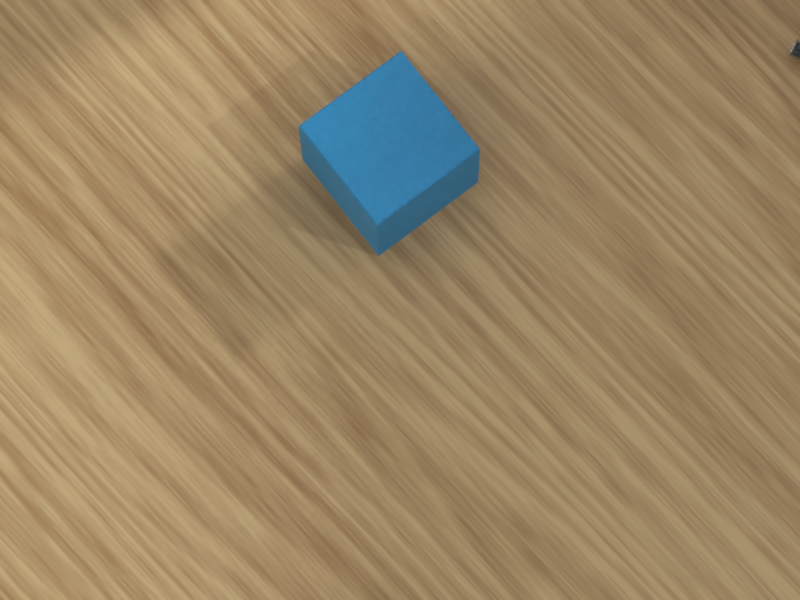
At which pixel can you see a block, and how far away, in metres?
(389, 153), 0.805 metres

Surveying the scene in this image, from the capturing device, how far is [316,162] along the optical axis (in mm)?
819

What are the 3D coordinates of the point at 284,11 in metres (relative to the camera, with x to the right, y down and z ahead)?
(-0.028, -0.071, 0.845)

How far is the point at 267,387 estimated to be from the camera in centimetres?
82.3

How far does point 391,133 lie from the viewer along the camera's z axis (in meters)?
0.806

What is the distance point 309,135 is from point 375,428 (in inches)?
2.86

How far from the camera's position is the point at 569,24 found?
844 mm

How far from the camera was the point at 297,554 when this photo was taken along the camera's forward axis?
2.671 feet

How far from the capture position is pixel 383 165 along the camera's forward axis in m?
0.804

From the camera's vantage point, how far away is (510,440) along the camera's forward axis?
820 millimetres

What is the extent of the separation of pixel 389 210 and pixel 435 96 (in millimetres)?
30

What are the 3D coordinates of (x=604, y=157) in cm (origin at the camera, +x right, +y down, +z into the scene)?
(5.0, -3.5, 83.6)

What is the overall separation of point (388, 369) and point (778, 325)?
9.4cm

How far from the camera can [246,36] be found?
0.843 meters
